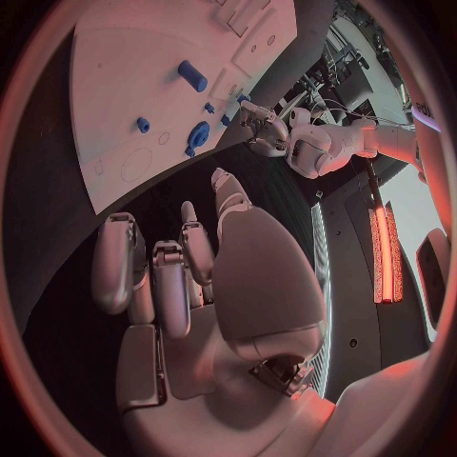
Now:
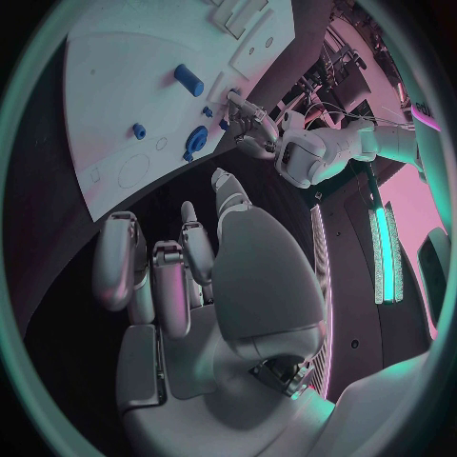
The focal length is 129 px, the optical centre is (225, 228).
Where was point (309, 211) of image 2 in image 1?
[310, 210]
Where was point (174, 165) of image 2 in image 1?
[176, 159]
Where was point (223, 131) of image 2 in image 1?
[225, 127]
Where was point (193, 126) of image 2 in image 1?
[195, 121]
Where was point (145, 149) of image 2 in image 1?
[148, 143]
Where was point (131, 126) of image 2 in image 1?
[135, 119]
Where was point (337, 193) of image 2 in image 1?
[338, 193]
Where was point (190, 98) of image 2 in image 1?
[193, 94]
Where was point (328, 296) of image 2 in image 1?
[328, 295]
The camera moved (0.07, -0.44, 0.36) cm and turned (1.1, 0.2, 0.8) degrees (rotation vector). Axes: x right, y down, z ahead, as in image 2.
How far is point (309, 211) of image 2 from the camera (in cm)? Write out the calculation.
Same point in image 1: (310, 210)
Lens distortion: too large to triangulate
Depth by eye ~ 239.9 cm
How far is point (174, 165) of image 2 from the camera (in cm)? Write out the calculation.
Same point in image 1: (176, 159)
Lens distortion: too large to triangulate
Depth by eye ~ 28.5 cm
